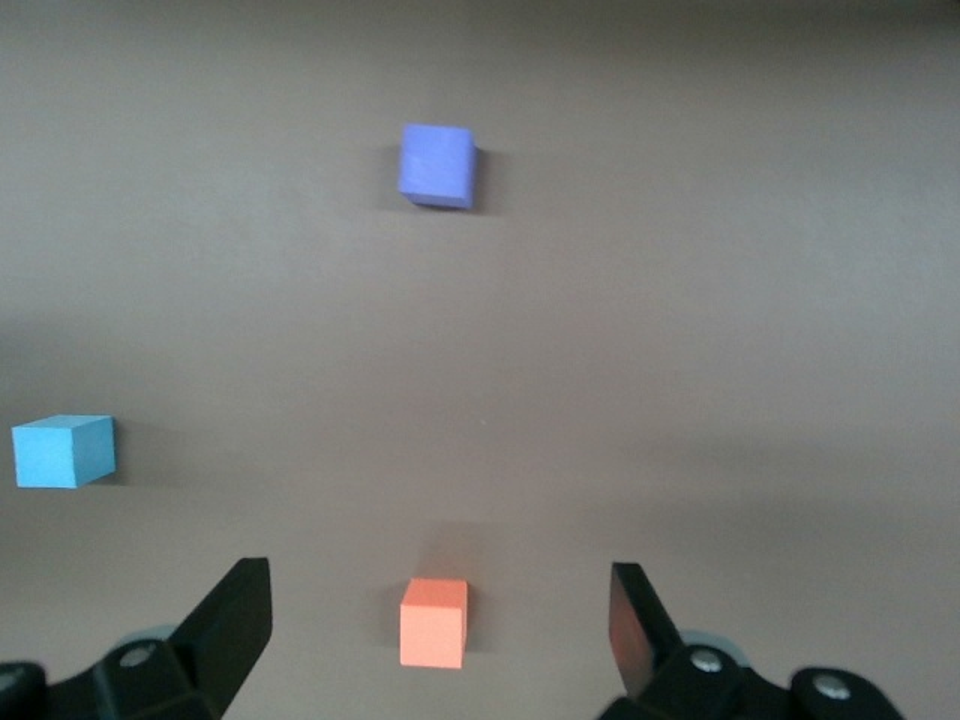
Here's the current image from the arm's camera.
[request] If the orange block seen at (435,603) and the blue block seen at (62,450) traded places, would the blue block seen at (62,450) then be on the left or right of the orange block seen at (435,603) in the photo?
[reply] right
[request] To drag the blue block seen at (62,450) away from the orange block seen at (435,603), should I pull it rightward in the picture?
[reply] no
